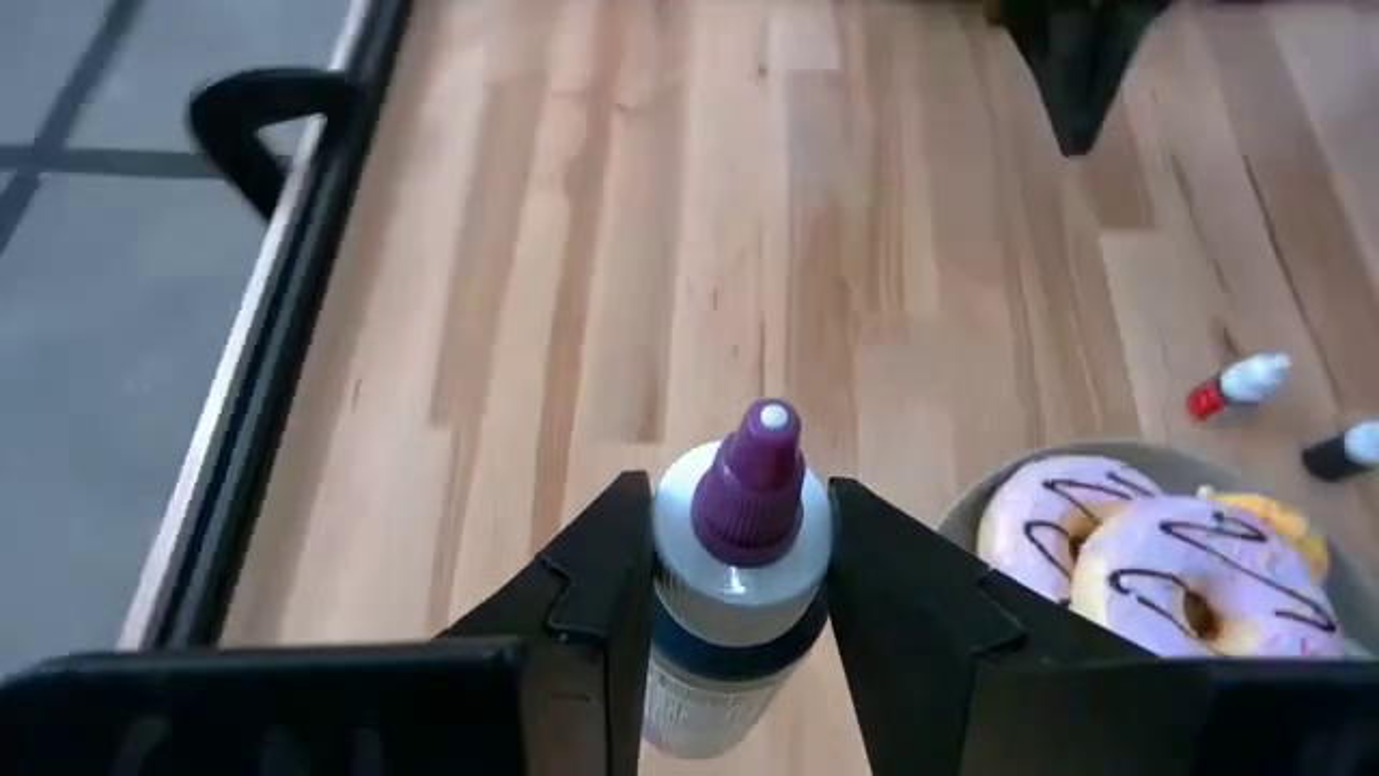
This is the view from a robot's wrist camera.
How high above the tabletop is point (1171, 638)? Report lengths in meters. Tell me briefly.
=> Measured up from the tabletop, point (1171, 638) is at 0.065 m.
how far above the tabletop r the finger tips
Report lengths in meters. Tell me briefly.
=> The tool tip's height over the tabletop is 0.199 m.
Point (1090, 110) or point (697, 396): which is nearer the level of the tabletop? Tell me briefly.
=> The one that's lower is point (697, 396).
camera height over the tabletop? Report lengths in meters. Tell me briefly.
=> The camera is 0.307 m above the tabletop.
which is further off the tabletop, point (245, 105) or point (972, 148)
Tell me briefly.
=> Of point (245, 105) and point (972, 148), point (245, 105) is higher.
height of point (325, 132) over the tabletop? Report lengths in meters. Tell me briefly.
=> Relative to the tabletop, the height of point (325, 132) is 0.017 m.
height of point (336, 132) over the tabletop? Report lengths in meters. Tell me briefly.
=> Point (336, 132) is 0.016 m above the tabletop.
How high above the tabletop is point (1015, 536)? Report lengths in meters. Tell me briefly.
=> Measured up from the tabletop, point (1015, 536) is at 0.032 m.
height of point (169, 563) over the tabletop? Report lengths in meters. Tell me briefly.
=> Point (169, 563) is 0.017 m above the tabletop.
